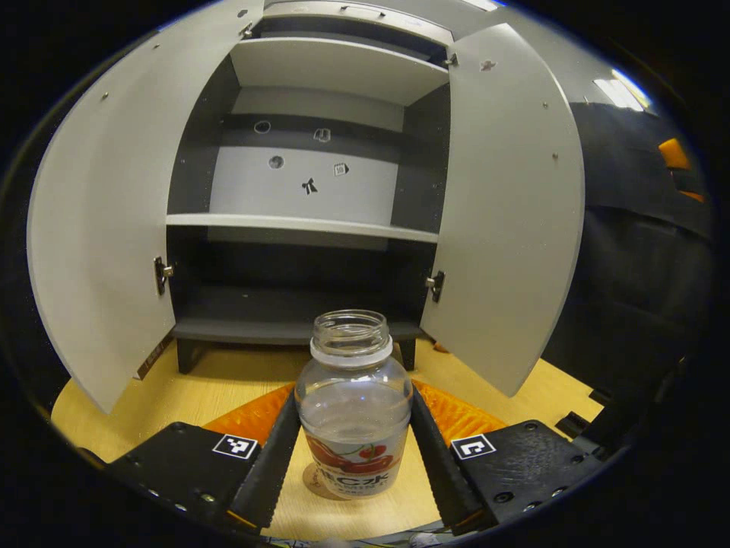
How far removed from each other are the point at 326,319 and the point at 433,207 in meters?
0.411

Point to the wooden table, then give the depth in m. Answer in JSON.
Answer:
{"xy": [205, 377], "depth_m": 0.339}

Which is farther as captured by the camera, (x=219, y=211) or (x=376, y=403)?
(x=219, y=211)

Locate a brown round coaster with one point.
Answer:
[315,481]

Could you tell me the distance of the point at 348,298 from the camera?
559 millimetres

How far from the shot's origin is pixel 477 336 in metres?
0.307

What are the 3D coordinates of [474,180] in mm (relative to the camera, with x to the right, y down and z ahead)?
(173, -167, 328)

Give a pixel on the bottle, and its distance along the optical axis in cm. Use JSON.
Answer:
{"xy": [354, 408], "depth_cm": 9.4}

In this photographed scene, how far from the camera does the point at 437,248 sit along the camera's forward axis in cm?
41.9

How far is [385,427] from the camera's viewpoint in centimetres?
9.3

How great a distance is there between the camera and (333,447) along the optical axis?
8.9 cm

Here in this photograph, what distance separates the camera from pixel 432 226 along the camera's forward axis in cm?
45.7

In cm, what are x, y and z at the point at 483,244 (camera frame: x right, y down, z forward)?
(16.8, -4.7, 31.4)

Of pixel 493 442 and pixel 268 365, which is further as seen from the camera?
pixel 268 365

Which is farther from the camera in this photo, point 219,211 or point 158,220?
point 219,211

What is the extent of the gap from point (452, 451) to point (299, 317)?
0.396 m

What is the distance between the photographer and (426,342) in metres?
0.579

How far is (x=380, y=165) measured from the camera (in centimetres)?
59.7

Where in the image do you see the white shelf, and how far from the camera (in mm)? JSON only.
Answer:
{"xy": [301, 222], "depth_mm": 322}

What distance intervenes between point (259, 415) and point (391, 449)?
0.237 feet

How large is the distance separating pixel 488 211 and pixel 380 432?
32.9cm
